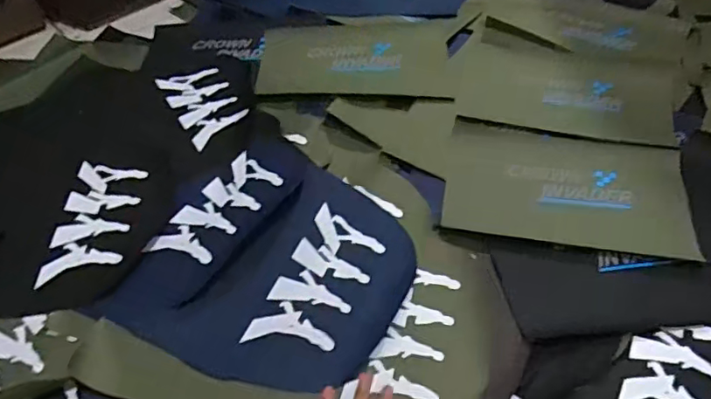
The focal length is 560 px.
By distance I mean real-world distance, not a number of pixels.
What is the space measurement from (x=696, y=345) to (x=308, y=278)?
0.435m

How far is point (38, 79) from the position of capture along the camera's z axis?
99.3 centimetres

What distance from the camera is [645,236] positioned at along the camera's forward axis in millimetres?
696

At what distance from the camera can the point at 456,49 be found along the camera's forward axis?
0.944m

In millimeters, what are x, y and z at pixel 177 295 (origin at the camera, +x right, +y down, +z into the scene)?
(-205, 111, 647)

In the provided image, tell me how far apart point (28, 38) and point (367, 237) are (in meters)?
0.739

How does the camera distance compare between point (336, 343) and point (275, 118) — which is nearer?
point (336, 343)

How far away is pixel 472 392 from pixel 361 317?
14.4cm

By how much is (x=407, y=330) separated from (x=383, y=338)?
2.8 centimetres

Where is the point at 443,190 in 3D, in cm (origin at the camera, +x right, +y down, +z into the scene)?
(11.9, -1.2, 75.3)

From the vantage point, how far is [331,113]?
2.732 ft

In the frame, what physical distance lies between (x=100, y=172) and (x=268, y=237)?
0.911 ft

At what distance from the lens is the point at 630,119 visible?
2.713 feet

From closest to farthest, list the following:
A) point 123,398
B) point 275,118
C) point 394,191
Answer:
point 123,398
point 394,191
point 275,118

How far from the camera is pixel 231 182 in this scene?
2.486ft

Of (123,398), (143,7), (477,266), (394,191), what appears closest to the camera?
(123,398)

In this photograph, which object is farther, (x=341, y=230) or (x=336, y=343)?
(x=341, y=230)

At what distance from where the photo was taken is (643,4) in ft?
3.357

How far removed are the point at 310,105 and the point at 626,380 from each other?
0.553 meters

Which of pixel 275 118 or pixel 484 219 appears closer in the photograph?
pixel 484 219

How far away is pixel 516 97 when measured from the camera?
867 mm

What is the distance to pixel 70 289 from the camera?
26.25 inches

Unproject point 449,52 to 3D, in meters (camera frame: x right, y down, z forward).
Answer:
(0.159, -0.247, 0.938)
